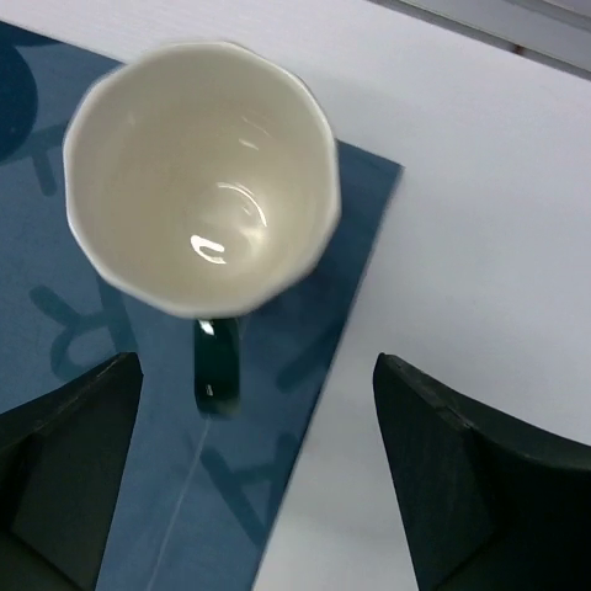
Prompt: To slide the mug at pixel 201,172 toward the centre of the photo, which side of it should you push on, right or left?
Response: Left.

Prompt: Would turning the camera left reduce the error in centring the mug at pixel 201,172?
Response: Yes.

